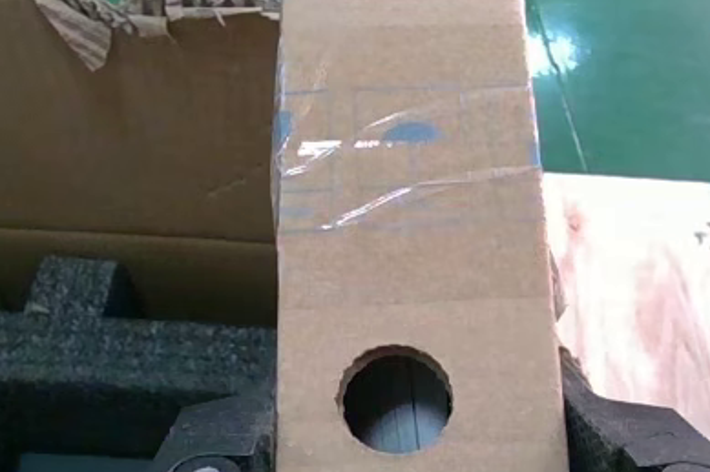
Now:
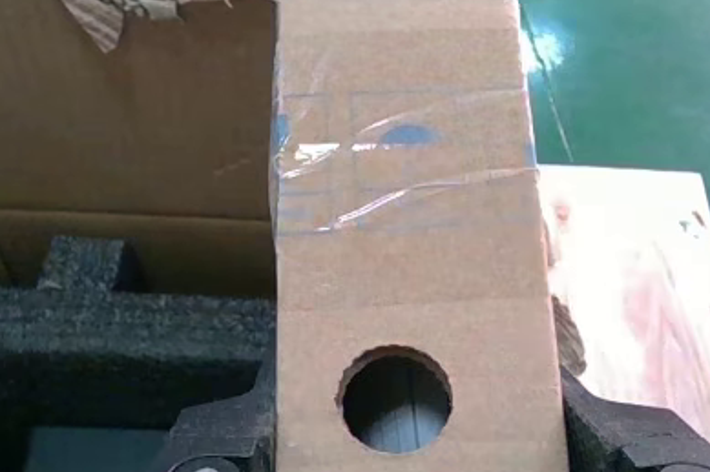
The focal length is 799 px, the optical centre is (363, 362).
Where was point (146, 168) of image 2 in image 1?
[139, 188]
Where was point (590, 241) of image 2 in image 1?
[603, 252]
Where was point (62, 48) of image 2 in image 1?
[49, 65]
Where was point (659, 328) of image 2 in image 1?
[672, 342]
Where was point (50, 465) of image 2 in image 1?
out of view
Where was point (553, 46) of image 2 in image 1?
[567, 50]
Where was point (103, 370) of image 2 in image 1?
[91, 399]
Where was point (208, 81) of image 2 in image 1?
[203, 100]
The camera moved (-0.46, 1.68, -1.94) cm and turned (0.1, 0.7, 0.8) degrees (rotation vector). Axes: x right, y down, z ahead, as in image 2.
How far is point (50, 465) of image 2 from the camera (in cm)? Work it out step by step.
Same point in image 1: out of view, so can't triangulate
Estimated depth ≈ 44.0 cm
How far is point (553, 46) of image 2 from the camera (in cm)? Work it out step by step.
Same point in image 1: (567, 50)
Lens distortion: small
With the camera's turn undone = (567, 50) rotated by (-0.1, -0.7, -0.8) degrees = (552, 50)
Disparity in y = 50 − 46 = 4 px, too small to triangulate
Estimated depth ≈ 154.3 cm
